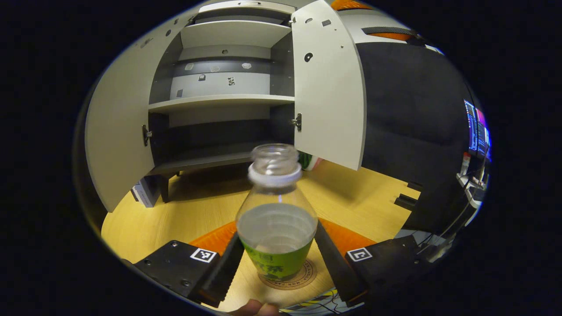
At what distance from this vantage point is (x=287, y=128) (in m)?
0.517

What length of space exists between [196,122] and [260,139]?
1.104 feet

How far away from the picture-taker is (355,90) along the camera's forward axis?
23.9cm

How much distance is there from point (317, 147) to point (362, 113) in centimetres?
17.6

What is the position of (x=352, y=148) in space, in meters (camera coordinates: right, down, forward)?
(0.164, -0.031, 0.286)

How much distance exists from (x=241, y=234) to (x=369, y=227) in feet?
1.069

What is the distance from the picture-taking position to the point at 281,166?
9.4 centimetres

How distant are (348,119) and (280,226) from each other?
0.955 feet

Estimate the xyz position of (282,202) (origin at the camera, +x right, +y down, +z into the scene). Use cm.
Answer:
(0.1, 3.4, 9.6)

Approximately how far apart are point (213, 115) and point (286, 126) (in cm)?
34.0

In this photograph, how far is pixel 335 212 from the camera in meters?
0.337

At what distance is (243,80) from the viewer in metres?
0.580

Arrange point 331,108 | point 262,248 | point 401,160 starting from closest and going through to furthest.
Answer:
point 262,248, point 331,108, point 401,160

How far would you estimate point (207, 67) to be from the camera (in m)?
0.469

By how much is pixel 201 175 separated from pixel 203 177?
3.1cm

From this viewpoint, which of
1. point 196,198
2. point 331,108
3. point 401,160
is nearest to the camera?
point 331,108

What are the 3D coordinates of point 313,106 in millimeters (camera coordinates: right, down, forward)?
(96, -177, 369)

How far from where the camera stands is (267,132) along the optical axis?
707 millimetres

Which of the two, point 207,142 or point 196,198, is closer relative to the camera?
point 196,198

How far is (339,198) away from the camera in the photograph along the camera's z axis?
1.318 ft

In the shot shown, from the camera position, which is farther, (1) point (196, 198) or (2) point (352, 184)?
(2) point (352, 184)

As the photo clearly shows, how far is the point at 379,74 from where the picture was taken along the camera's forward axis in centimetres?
42.6

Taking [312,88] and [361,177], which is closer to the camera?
[312,88]
